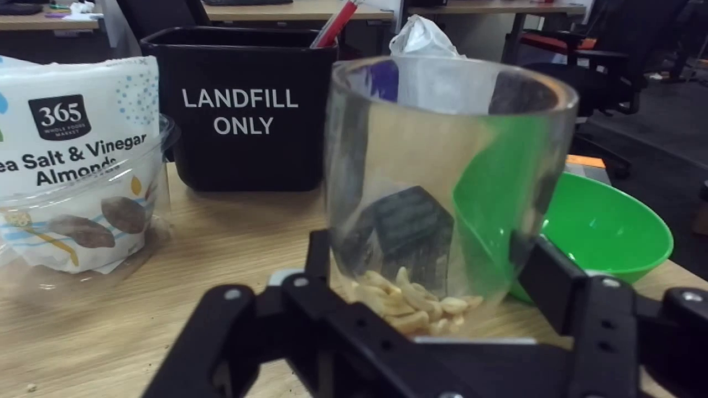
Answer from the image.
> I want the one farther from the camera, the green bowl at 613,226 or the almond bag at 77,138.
The green bowl is further.
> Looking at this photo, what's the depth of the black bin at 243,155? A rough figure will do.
The camera is 43 centimeters from the black bin at 243,155.
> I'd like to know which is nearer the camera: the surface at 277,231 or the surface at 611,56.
I'd say the surface at 277,231.
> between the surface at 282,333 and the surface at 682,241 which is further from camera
That would be the surface at 682,241.
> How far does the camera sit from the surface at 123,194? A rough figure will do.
It's about 33 centimeters away.
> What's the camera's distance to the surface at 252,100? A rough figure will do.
Depth: 40 centimeters.
